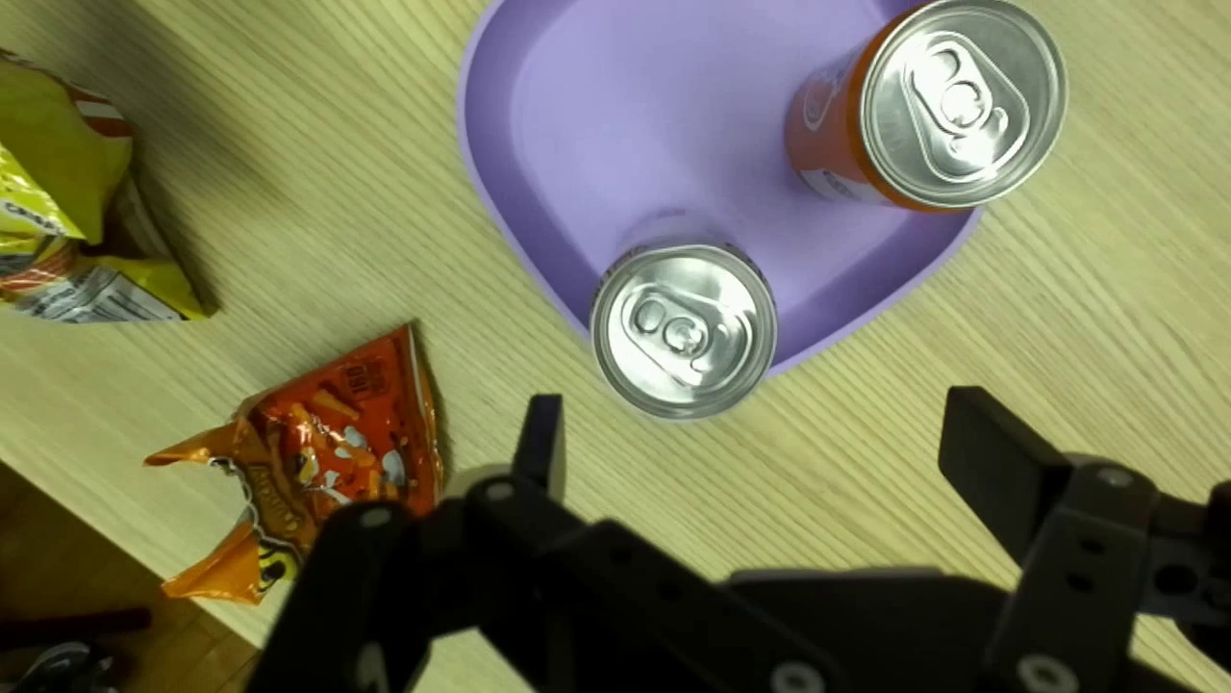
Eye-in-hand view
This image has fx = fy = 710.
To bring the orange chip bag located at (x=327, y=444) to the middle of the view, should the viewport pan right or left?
Left
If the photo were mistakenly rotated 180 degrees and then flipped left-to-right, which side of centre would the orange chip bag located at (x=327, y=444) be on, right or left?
Left
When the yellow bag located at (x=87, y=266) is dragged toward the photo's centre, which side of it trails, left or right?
Left
